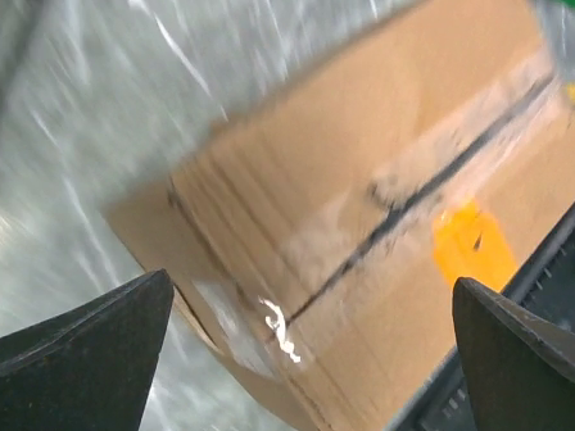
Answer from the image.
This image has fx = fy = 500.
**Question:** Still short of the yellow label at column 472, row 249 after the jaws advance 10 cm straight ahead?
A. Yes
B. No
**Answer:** B.

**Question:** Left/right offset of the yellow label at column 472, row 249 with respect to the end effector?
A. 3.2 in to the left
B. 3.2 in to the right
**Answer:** B.

